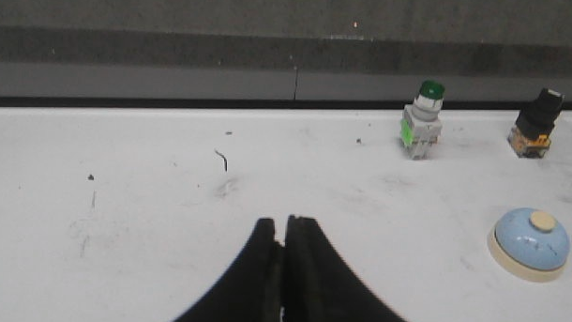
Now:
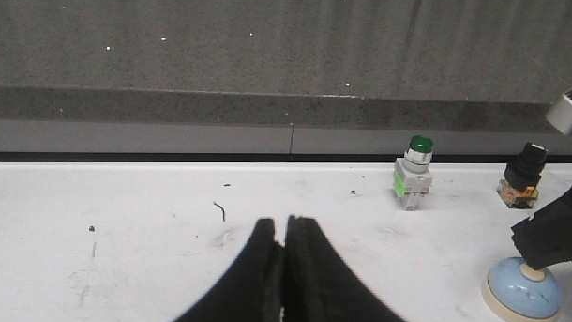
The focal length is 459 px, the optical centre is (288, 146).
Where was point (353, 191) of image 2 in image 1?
[358, 140]
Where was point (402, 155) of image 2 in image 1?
[411, 102]
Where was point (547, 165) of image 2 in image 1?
[562, 113]
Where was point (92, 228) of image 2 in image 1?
[91, 177]
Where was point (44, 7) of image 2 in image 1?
out of view
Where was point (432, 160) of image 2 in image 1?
[443, 107]
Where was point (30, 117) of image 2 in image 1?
[20, 60]
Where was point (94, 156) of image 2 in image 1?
[90, 100]
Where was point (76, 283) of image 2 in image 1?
[77, 232]
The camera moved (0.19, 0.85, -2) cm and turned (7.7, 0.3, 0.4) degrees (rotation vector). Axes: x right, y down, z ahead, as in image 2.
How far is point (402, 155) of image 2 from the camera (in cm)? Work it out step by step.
Same point in image 1: (411, 102)
Lens distortion: small
With the camera's turn undone = (411, 102) rotated by (-7.7, -0.3, -0.4) degrees = (408, 163)
Parallax in y = 163 - 155 = 8 px, too small to triangulate
Depth ≈ 60.1 cm
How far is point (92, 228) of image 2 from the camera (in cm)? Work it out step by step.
Same point in image 1: (91, 177)
Lens distortion: small
With the camera's turn undone = (91, 177) rotated by (-7.7, -0.3, -0.4) degrees = (85, 241)
Parallax in y = 241 - 228 = 13 px
Pixels from centre = 241 - 146 = 95 px
Depth = (focal length × move down - pixels from centre × move ahead) / parallax = (459 × 0.85 - 95 × (-2)) / 13 = (390.15 - (-190)) / 13 = 580.15 / 13 = 44.6 cm
